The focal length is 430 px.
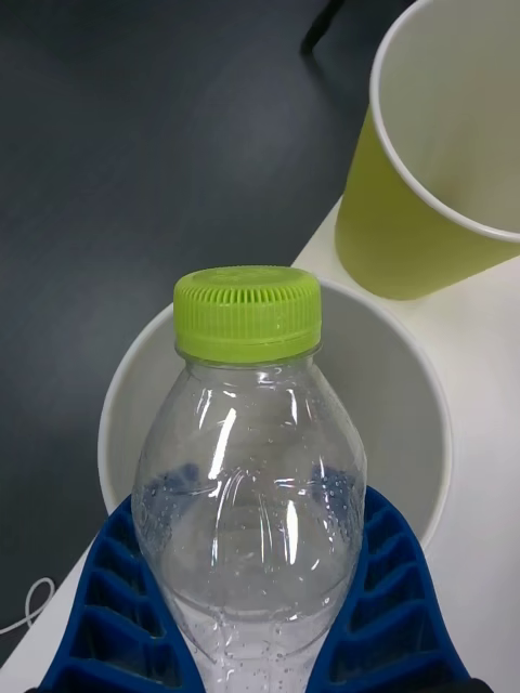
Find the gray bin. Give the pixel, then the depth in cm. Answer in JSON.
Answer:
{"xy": [119, 400], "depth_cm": 24.7}

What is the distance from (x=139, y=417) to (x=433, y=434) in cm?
18.8

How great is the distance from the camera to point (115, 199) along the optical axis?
4.299 feet

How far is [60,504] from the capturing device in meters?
1.164

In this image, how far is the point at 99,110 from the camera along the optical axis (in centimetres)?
135.7

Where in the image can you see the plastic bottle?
(255, 455)

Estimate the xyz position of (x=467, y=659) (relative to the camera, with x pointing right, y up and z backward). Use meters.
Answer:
(0.220, -0.327, -0.444)

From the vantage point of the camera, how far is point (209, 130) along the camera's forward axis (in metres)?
1.361

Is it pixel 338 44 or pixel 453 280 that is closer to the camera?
pixel 453 280

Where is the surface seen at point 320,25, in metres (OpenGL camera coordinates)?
(0.196, 1.021, -1.332)

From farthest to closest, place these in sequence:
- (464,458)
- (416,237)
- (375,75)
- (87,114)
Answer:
(87,114) > (464,458) > (416,237) > (375,75)

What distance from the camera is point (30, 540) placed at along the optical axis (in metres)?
1.147

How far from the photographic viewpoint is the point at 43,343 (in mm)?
1227

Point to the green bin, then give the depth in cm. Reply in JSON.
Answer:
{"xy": [400, 248], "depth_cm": 36.1}

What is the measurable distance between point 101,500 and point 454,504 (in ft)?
3.249

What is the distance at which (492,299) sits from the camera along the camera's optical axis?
20.30 inches

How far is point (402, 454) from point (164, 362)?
176 mm

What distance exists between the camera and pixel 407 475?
28.3 centimetres

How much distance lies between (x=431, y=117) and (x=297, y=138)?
1.062m

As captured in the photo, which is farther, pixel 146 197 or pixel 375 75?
pixel 146 197
